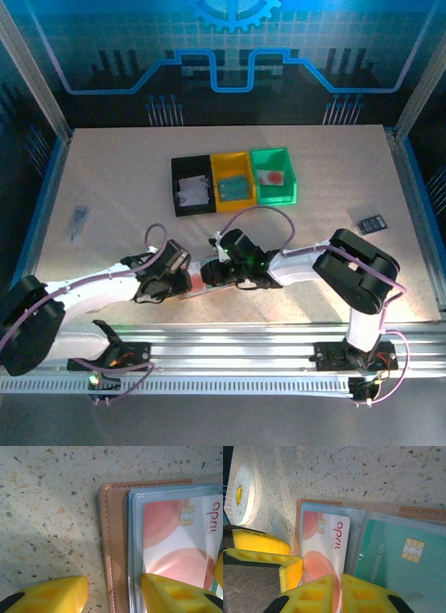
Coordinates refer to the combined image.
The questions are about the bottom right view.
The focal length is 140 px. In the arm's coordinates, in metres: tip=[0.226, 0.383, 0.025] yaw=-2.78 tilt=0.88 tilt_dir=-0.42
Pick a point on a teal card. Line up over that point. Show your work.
Teal card: at (390, 564)
Spot straight below the gripper: (350, 577)
Gap right in the image ≈ 0.036 m
Gap up in the image ≈ 0.013 m
Image right, in the arm's axes = (cos(yaw), sin(yaw)) = (cos(-2.78), sin(-2.78)) = (-0.935, -0.354)
Image up, in the arm's axes = (-sin(yaw), cos(yaw)) = (0.354, -0.935)
Move = gap right × image right + gap up × image up = 0.036 × (-0.935, -0.354) + 0.013 × (0.354, -0.935) = (-0.029, -0.025) m
New position = tip + move = (0.226, 0.383) + (-0.029, -0.025) = (0.197, 0.358) m
Length of the move = √((-0.029)² + (-0.025)²) = 0.038 m
Lined up before the move (within 0.02 m)? 0.038 ≥ 0.02, so no
